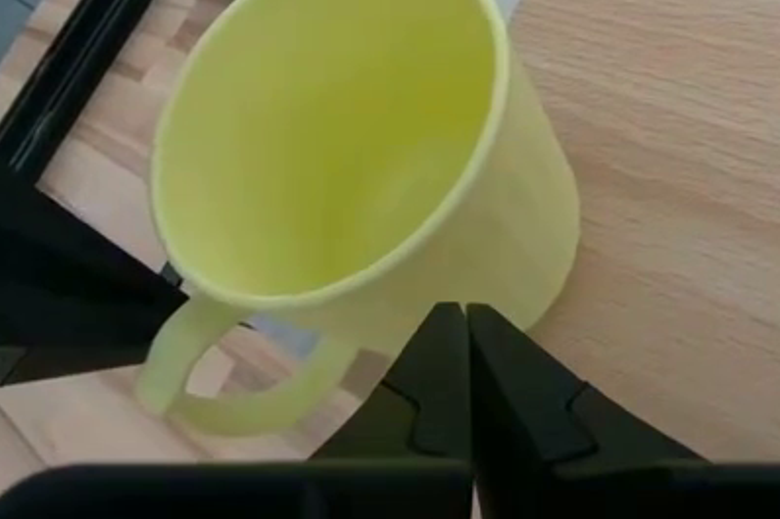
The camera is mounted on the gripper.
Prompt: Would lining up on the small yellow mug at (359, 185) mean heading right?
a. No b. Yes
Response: a. No

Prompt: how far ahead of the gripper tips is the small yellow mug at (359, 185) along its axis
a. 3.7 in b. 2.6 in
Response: a. 3.7 in

